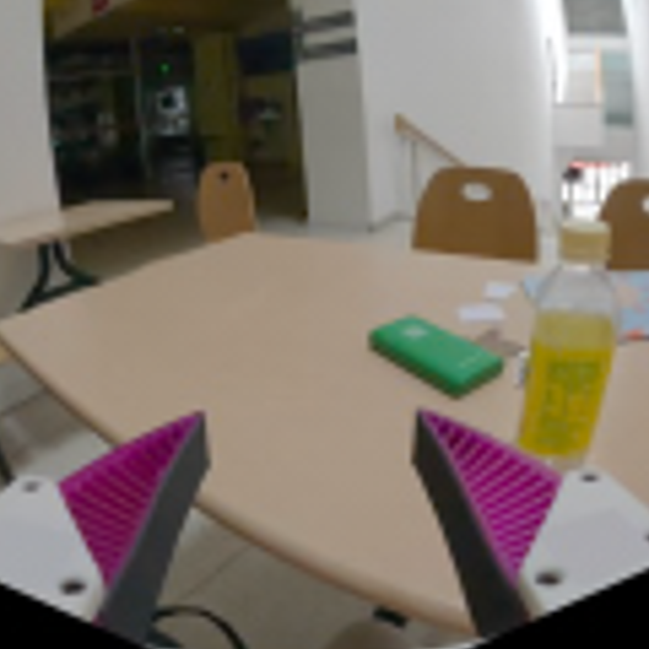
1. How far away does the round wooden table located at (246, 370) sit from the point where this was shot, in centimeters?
about 48.2 cm
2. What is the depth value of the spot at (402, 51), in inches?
about 140.5 in
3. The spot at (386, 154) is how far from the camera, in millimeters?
about 3685 mm
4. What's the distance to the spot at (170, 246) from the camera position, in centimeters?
about 394.4 cm
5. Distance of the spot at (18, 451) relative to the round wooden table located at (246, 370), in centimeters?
about 149.3 cm
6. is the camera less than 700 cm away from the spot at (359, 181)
yes
